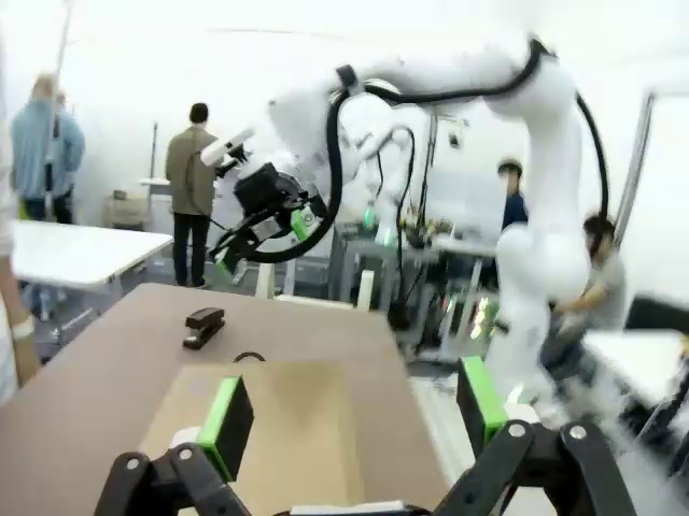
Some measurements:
point (466, 354) camera depth: 8.7ft
real distance point (214, 110) to point (309, 51): 3.7ft
point (162, 171) ↔ point (281, 18) distance: 6.7ft
point (162, 171) distance to camera: 12.4ft
